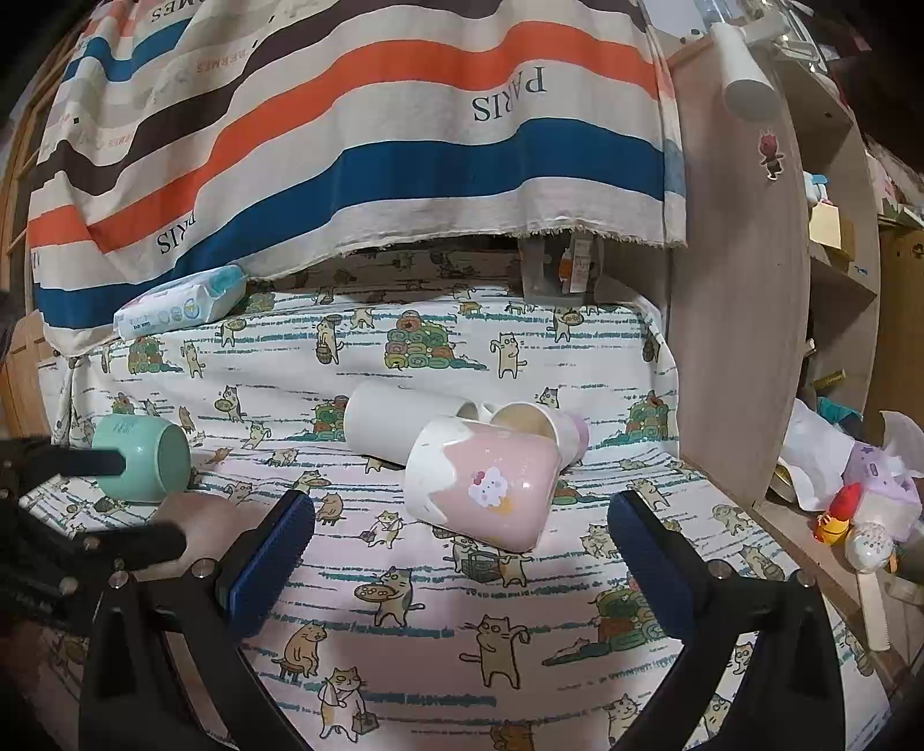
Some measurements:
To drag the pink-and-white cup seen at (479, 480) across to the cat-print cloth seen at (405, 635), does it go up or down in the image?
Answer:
down
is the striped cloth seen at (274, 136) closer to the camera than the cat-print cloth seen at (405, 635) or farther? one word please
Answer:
farther
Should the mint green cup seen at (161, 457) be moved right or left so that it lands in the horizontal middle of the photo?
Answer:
right
